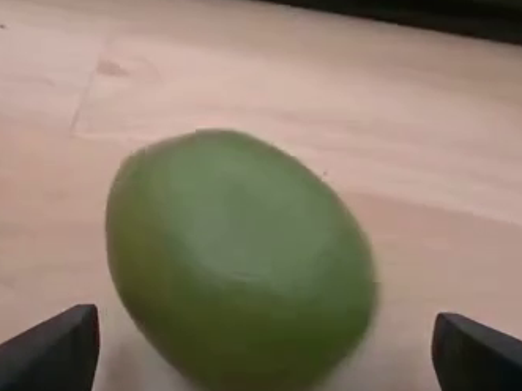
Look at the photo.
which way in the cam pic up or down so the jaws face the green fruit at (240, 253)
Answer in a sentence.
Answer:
To line up on the green fruit at (240, 253), the camera view shows the gripper should go up.
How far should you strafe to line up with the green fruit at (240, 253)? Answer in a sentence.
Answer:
Compared with the fingertips, the green fruit at (240, 253) sits off to the side by 0.3 inches left.
